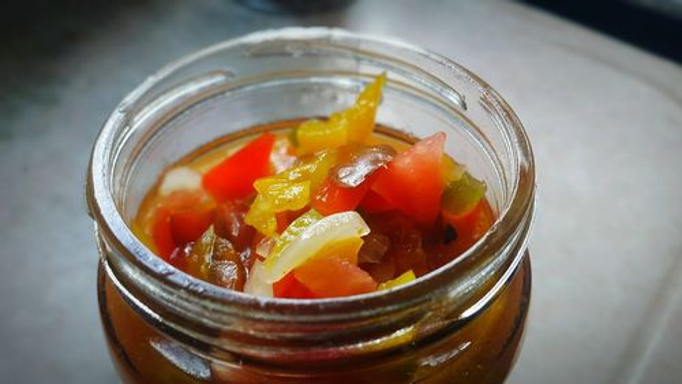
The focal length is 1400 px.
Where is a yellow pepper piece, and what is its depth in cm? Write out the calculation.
Location: (343, 123)
Edge pixels: (298, 151), (385, 82)
Size in pixels = √((385 - 298)² + (151 - 82)²) = 111 px
True size ≈ 2.0 cm
Distance = focal length · true size / size in pixels = 1400 · 2.0 / 111 = 25.2 cm
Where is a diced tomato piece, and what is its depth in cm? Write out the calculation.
Location: (415, 179)
Edge pixels: (405, 212), (431, 135)
Size in pixels = √((431 - 405)² + (212 - 135)²) = 81 px
True size ≈ 1.3 cm
Distance = focal length · true size / size in pixels = 1400 · 1.3 / 81 = 22.5 cm
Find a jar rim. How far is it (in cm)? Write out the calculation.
Location: (303, 306)
Edge pixels: (90, 196), (532, 183)
Size in pixels = √((532 - 90)² + (196 - 183)²) = 442 px
True size ≈ 6.8 cm
Distance = focal length · true size / size in pixels = 1400 · 6.8 / 442 = 21.5 cm
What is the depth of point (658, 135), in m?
0.34
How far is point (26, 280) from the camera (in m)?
0.30
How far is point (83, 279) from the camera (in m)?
0.31
